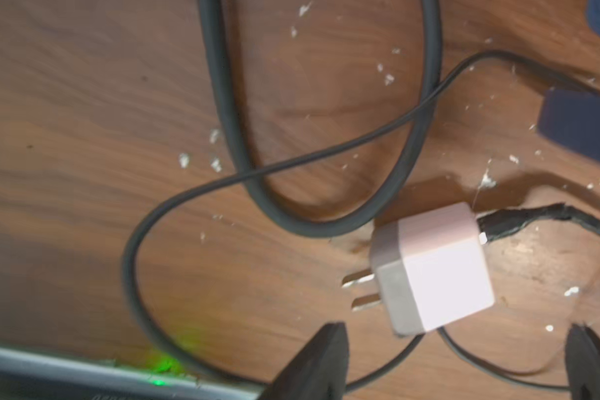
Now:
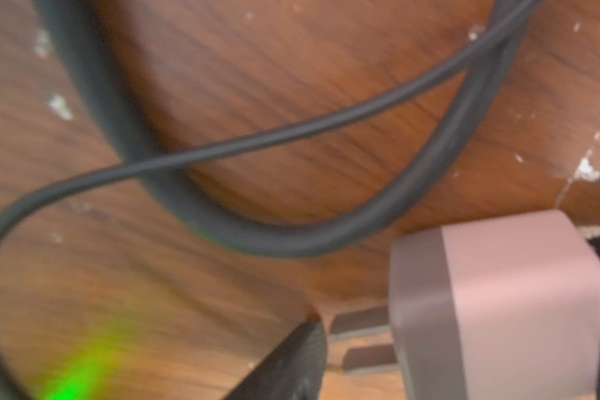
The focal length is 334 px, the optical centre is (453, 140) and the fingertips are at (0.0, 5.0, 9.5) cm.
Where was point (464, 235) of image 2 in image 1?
[410, 221]
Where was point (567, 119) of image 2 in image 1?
[470, 153]
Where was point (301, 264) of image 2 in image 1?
[326, 243]
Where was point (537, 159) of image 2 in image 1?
[458, 177]
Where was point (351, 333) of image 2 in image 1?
[354, 282]
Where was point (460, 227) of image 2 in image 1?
[409, 218]
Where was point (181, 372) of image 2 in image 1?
[256, 323]
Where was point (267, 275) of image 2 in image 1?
[309, 253]
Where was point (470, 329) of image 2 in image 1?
[412, 261]
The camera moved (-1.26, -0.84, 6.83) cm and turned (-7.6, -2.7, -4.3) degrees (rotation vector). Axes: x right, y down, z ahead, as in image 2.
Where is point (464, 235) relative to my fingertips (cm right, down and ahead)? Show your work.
In image 1: (410, 221)
Lens distortion: small
With the camera's turn undone = (410, 221) rotated by (7.6, 2.7, 4.3) degrees = (423, 172)
Parallax in y = 172 − 235 = -63 px
Pixels from centre = 172 − 140 = 32 px
Depth = (focal length × move down − pixels from centre × move ahead) / parallax = (334 × (-0.84) − 32 × 6.83) / (-63) = (-280.56 − 218.56) / (-63) = -499.12 / (-63) = 7.9 cm
Right of the camera ≈ 0.3 cm
Down from the camera ≈ 2.1 cm
Offset = (right, down, depth) − fingertips = (0.3, 2.1, 7.9) − (0.0, 5.0, 9.5) = (0.3, -2.9, -1.6) cm
Would the fingertips close on that exact spot? no
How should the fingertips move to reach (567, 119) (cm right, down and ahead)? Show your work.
In image 1: (470, 153)
Lens distortion: small
With the camera's turn undone = (470, 153) rotated by (7.6, 2.7, 4.3) degrees = (487, 110)
Parallax in x = 487 − 567 = -80 px
Pixels from centre = 487 − 453 = 34 px
Depth = (focal length × move right − pixels from centre × move ahead) / parallax = (334 × (-1.26) − 34 × 6.83) / (-80) = (-420.84 − 232.22) / (-80) = -653.06 / (-80) = 8.2 cm
Right of the camera = (x − centre x) × depth / focal length = (567 − 453) × 8.2 / 334 = 2.8 cm
Down from the camera = (y − centre y) × depth / focal length = (119 − 140) × 8.2 / 334 = -0.5 cm
Offset = (right, down, depth) − fingertips = (2.8, -0.5, 8.2) − (0.0, 5.0, 9.5) = (2.8, -5.5, -1.3) cm
Would the fingertips close on that exact spot? no
